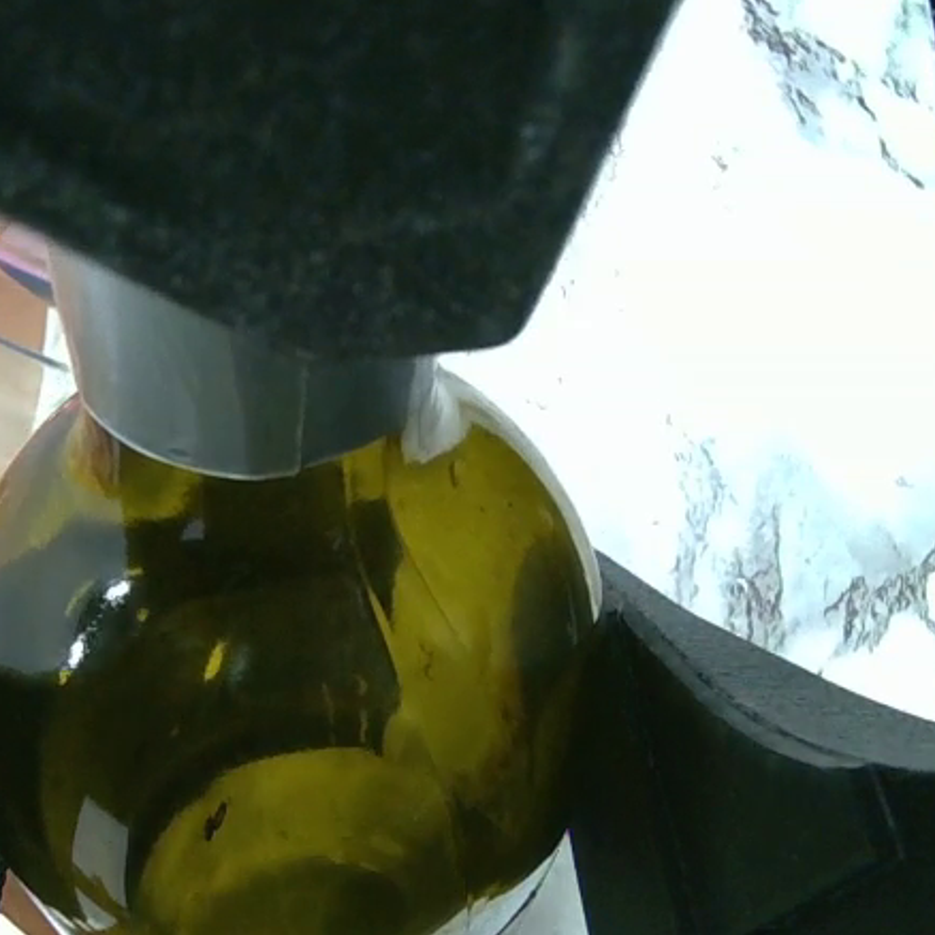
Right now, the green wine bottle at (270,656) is 7.0 cm from the gripper tips.
